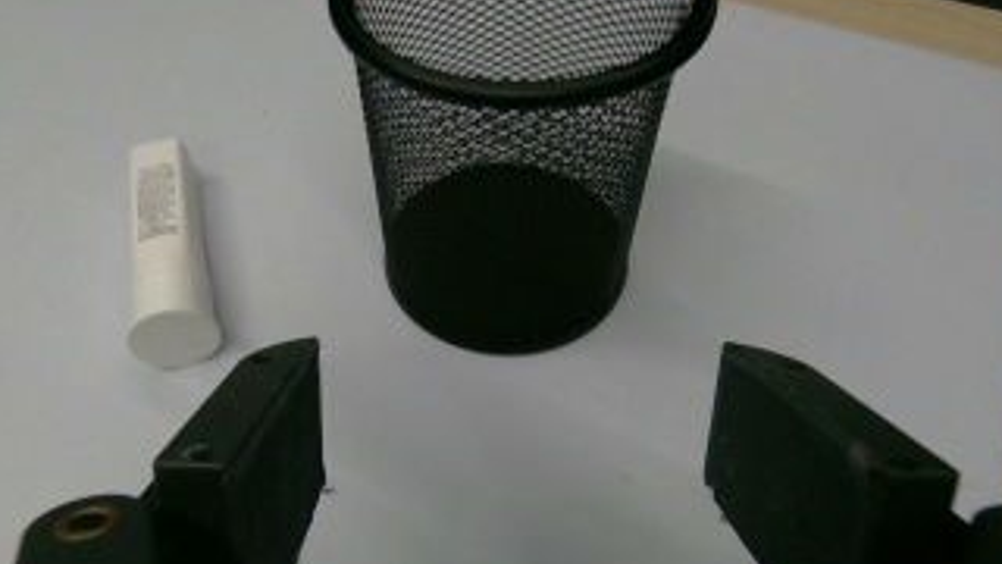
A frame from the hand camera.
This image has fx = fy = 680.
The white tube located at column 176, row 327 wider than 0.042 meters?
a. Yes
b. No
b
Considering only horizontal position, should the white tube be moved right or left to be centred in the frame?
a. right
b. left
a
